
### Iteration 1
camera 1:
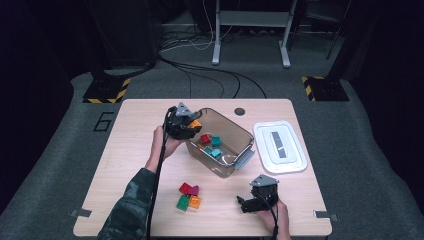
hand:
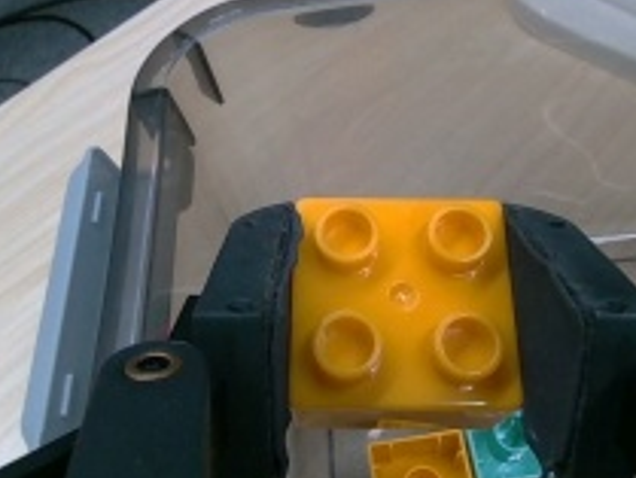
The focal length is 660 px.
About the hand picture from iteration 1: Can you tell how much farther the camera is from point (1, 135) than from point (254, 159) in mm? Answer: 138 mm.
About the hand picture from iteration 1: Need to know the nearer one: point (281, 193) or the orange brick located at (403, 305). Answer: The orange brick located at (403, 305).

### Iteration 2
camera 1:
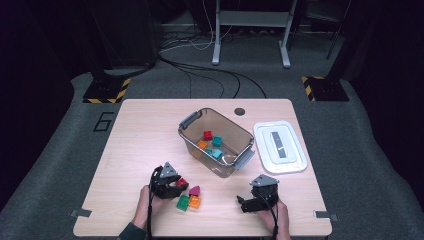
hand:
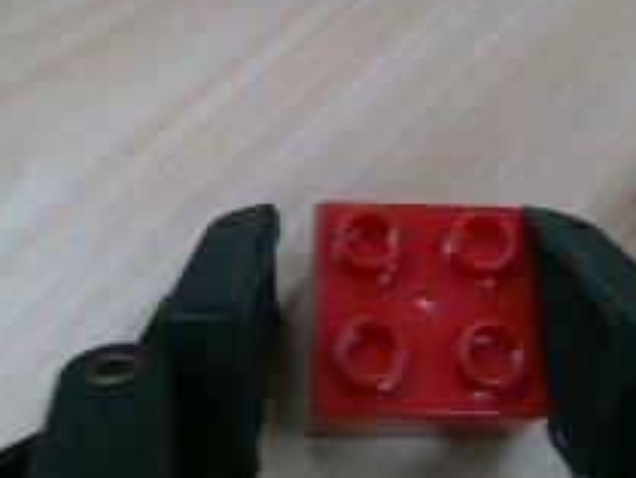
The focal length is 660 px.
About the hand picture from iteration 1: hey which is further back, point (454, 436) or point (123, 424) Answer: Point (454, 436).
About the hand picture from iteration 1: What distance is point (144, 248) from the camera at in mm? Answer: 154 mm.
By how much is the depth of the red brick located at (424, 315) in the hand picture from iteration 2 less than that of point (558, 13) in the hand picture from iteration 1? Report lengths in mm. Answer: 106 mm.
